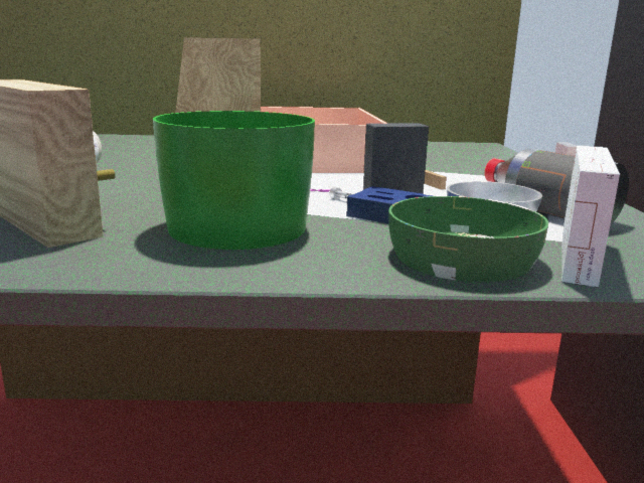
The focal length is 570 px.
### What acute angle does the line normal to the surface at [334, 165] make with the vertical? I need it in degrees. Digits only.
90

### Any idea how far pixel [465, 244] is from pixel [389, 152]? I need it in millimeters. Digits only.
254

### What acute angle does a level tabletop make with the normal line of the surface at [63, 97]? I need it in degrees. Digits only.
0

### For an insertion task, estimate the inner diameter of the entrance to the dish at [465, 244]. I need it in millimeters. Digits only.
129

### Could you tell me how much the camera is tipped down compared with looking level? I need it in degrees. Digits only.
18

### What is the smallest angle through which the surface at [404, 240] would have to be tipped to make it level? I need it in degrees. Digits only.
81

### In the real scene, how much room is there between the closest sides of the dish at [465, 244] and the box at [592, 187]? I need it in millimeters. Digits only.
16

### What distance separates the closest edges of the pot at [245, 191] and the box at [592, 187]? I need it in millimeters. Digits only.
227

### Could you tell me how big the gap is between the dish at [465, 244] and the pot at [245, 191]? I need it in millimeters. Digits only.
82

